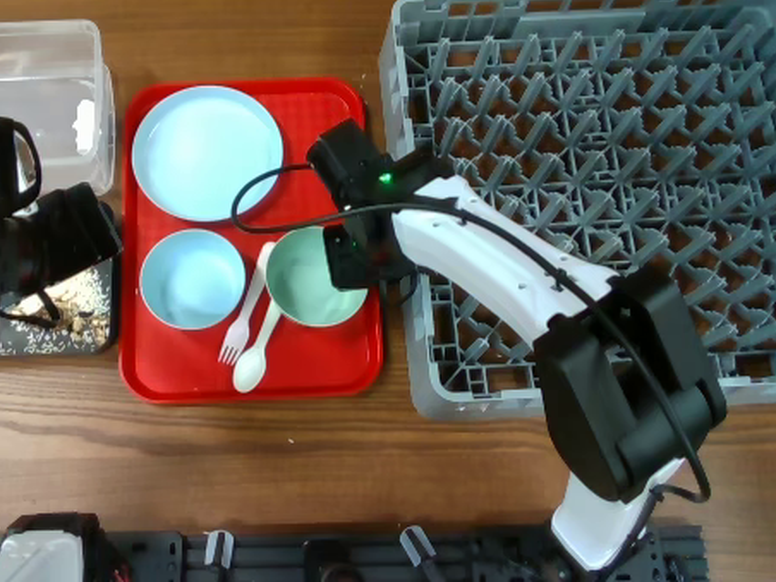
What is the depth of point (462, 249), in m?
0.55
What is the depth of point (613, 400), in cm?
46.2
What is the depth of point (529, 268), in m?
0.51
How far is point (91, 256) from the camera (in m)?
0.64
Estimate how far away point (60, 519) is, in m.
0.70
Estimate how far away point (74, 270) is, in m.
0.64
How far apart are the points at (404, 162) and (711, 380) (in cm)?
27.9
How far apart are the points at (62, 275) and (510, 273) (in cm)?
35.3
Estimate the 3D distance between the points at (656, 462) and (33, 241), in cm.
45.2
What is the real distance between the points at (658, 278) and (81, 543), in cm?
50.8
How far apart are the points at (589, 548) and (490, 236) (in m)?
0.29
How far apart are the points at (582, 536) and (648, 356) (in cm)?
20.9
